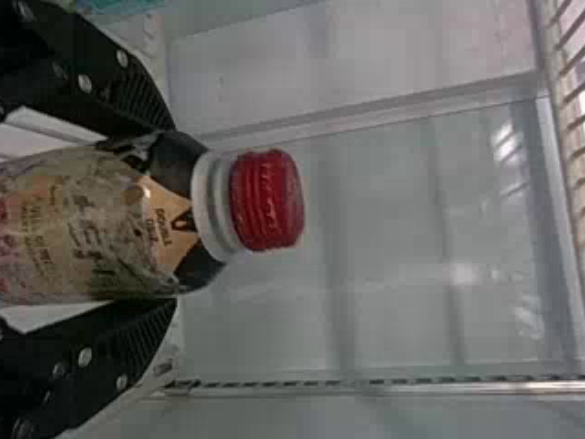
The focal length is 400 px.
**Question:** Which sits in front relative to the camera, the point at column 397, row 35 or the point at column 529, row 385? Reply in plain English.
**Answer:** The point at column 529, row 385 is closer.

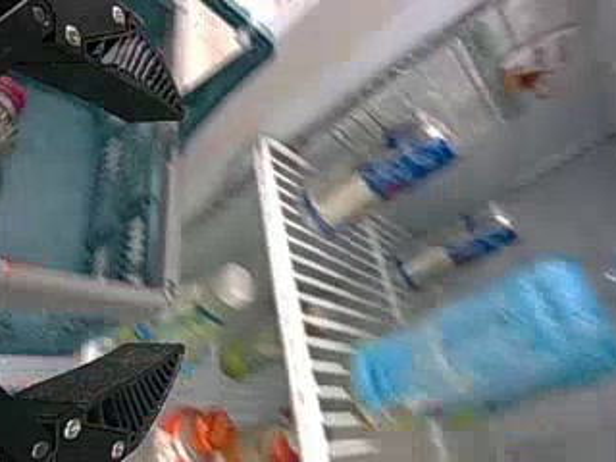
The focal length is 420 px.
**Question:** Which sits in front relative to the camera, the point at column 203, row 220 or the point at column 280, row 272? Reply in plain English.
**Answer:** The point at column 280, row 272 is closer.

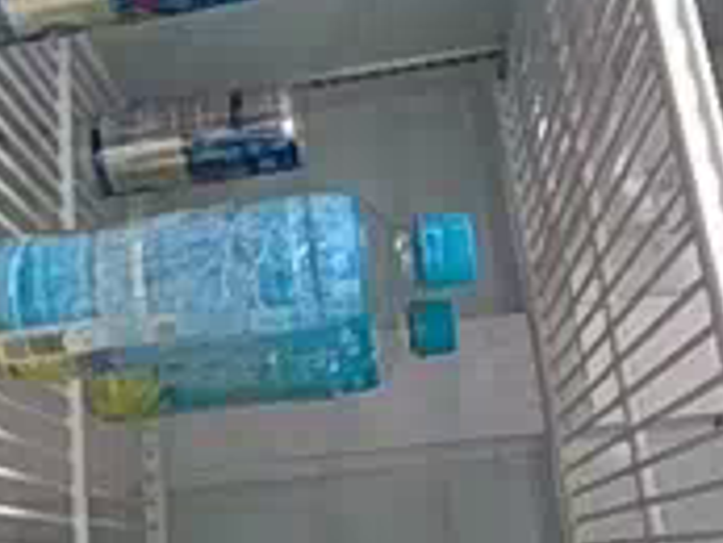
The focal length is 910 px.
**Question:** Which sits in front relative to the camera, the point at column 298, row 68 or the point at column 700, row 210? Reply in plain English.
**Answer:** The point at column 700, row 210 is closer.

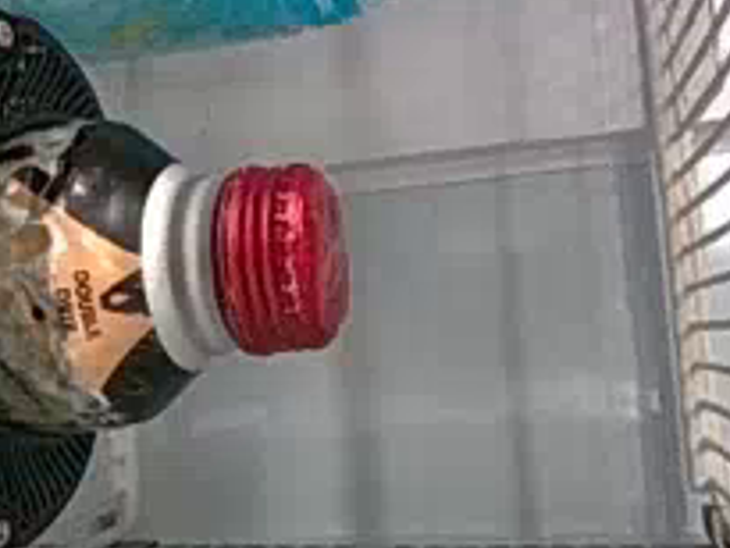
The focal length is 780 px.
**Question:** Which sits in front relative to the camera, the point at column 80, row 396 or the point at column 464, row 354? Reply in plain English.
**Answer:** The point at column 80, row 396 is closer.

